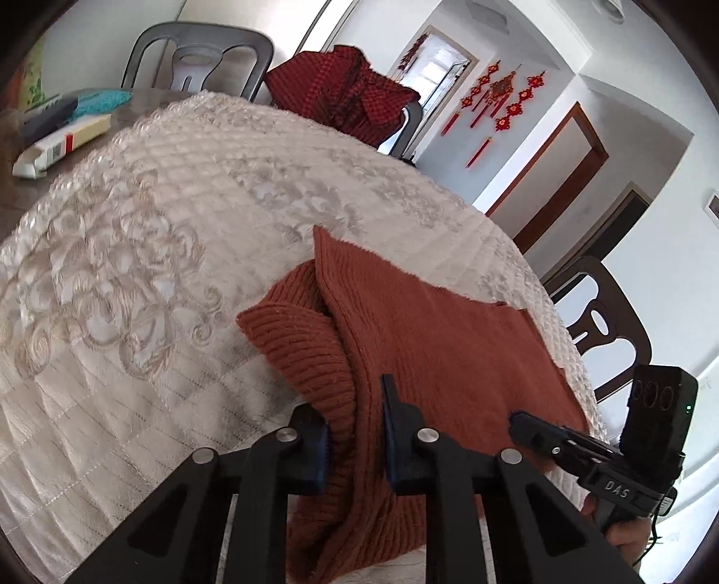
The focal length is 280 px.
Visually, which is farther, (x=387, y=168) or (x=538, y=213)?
(x=538, y=213)

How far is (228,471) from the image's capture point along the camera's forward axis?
6.3 centimetres

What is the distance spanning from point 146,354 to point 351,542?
0.395 feet

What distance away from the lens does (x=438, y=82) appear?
2.557 m

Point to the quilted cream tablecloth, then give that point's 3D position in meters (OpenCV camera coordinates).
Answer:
(135,252), at (-0.133, -0.034, 0.126)

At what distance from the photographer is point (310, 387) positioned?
0.099 metres

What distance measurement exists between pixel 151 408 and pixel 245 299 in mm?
81

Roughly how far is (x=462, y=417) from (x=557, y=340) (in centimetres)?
36.7

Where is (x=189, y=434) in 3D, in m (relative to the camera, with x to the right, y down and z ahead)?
(-0.069, 0.053, 0.093)

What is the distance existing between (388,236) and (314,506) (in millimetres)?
254

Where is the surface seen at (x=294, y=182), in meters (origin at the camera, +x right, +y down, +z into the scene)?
(-0.063, -0.133, 0.265)

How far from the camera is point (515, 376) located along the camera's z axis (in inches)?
7.87

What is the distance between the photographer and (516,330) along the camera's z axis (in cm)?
26.3

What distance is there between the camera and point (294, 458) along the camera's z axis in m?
0.071

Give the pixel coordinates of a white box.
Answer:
(59, 144)

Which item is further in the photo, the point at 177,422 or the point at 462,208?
the point at 462,208

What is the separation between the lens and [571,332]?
1.933 ft

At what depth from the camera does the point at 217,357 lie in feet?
0.396

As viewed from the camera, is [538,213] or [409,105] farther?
[538,213]
